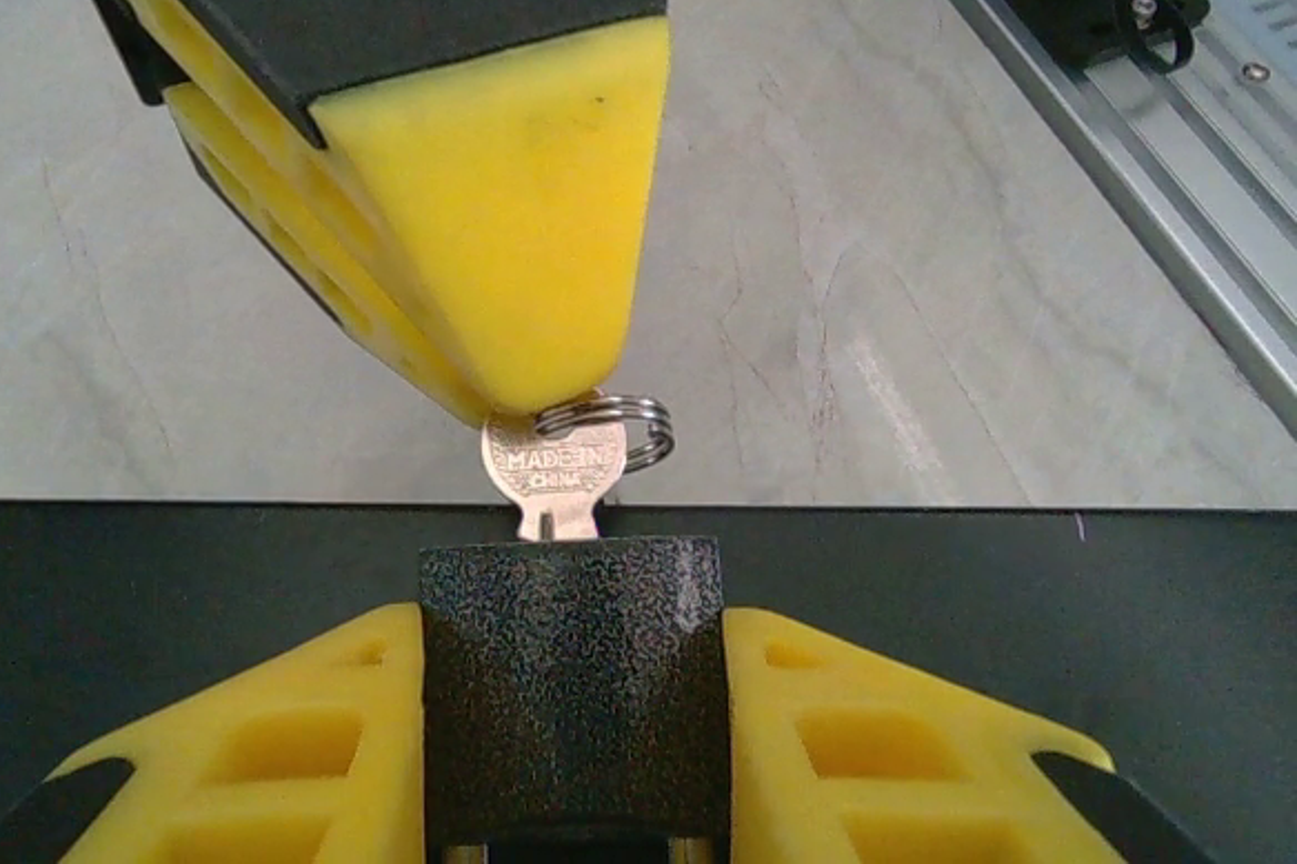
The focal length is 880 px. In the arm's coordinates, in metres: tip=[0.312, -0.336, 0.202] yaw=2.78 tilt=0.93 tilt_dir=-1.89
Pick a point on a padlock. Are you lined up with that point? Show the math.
Padlock: at (569, 676)
Spot straight below the gripper: (581, 663)
Gap right in the picture ≈ -0.001 m
Gap up in the picture ≈ -0.001 m
Picture right, in the arm's axes = (cos(yaw), sin(yaw)) = (cos(2.78), sin(2.78)) = (-0.935, 0.354)
Picture up, in the arm's axes = (-sin(yaw), cos(yaw)) = (-0.354, -0.935)
Move = gap right · picture right + gap up · picture up = -0.001 · (-0.935, 0.354) + (-0.001) · (-0.354, -0.935) = (0.001, 0.001) m
Target = tip + move = (0.312, -0.336) + (0.001, 0.001) = (0.313, -0.335) m
Length of the move = √(0.001² + 0.001²) = 0.001 m
Lined up (within 0.02 m)? 0.001 < 0.02, so yes
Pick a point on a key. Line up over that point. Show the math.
Key: at (558, 467)
Spot straight below the gripper: (581, 663)
Gap right in the picture ≈ -0.002 m
Gap up in the picture ≈ 0.022 m
Picture right, in the arm's axes = (cos(yaw), sin(yaw)) = (cos(2.78), sin(2.78)) = (-0.935, 0.354)
Picture up, in the arm's axes = (-sin(yaw), cos(yaw)) = (-0.354, -0.935)
Move = gap right · picture right + gap up · picture up = -0.002 · (-0.935, 0.354) + 0.022 · (-0.354, -0.935) = (-0.006, -0.021) m
Target = tip + move = (0.312, -0.336) + (-0.006, -0.021) = (0.306, -0.357) m
Length of the move = √((-0.006)² + (-0.021)²) = 0.022 m
Lined up already (within 0.02 m)? 0.022 ≥ 0.02, so no
